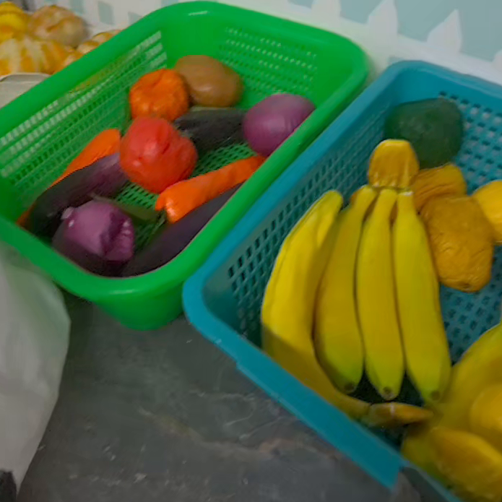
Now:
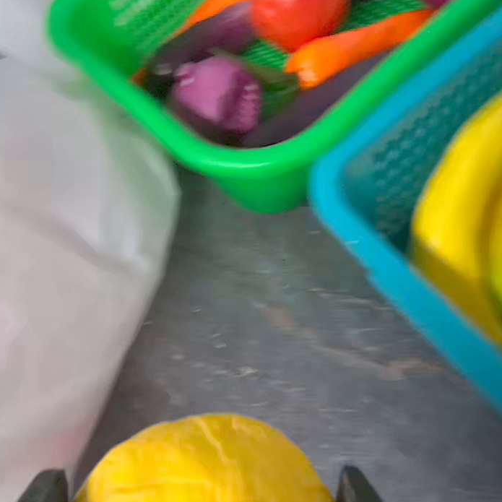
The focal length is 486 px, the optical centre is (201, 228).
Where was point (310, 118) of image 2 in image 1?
[179, 246]
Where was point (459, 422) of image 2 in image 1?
[319, 487]
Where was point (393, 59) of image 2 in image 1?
[237, 196]
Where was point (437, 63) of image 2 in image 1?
[263, 203]
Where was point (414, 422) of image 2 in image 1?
[285, 494]
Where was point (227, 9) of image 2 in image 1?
[99, 160]
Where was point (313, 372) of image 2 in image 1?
[199, 466]
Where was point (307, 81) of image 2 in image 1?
[171, 216]
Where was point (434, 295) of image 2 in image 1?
[277, 378]
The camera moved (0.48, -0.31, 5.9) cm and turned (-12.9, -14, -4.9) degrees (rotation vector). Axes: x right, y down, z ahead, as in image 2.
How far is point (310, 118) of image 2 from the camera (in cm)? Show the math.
In image 1: (179, 246)
Lens distortion: small, but non-square pixels can throw off triangulation
Estimated depth ≈ 32.2 cm
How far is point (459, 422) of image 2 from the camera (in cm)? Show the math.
In image 1: (319, 487)
Lens distortion: small, but non-square pixels can throw off triangulation
Estimated depth ≈ 27.9 cm
